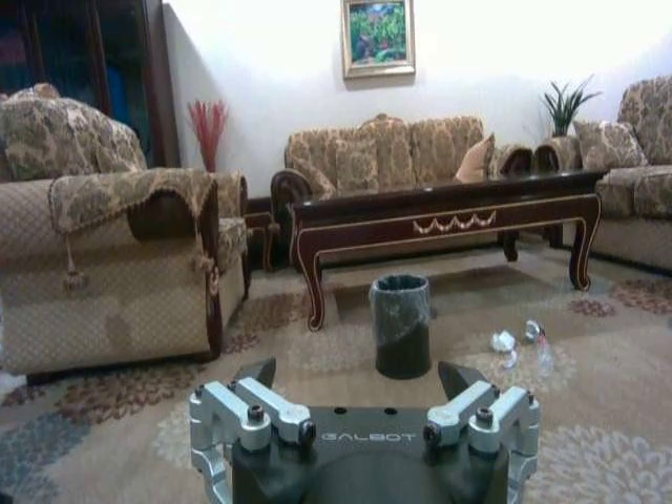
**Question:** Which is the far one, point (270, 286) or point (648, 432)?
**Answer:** point (270, 286)

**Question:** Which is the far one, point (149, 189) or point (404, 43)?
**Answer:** point (404, 43)

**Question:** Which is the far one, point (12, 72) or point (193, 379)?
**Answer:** point (12, 72)

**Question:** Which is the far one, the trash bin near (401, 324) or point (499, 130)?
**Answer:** point (499, 130)

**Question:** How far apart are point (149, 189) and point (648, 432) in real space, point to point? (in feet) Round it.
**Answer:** 6 ft

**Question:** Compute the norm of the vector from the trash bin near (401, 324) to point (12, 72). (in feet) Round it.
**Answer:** 13 ft

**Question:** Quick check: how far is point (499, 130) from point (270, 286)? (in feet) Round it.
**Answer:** 9 ft

